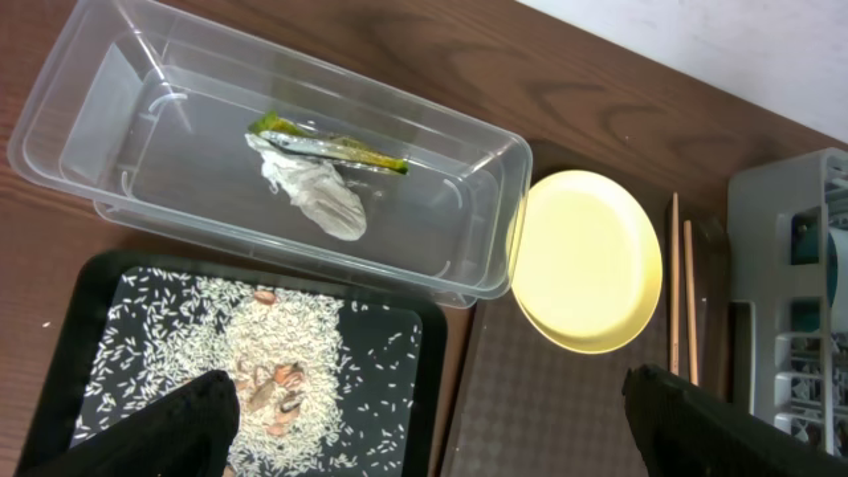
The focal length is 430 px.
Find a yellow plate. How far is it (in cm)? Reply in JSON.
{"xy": [587, 280], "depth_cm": 45.1}
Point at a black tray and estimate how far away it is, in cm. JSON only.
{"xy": [60, 403], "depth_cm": 29.9}
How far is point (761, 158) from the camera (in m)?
0.567
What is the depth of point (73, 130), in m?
0.274
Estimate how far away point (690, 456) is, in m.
0.070
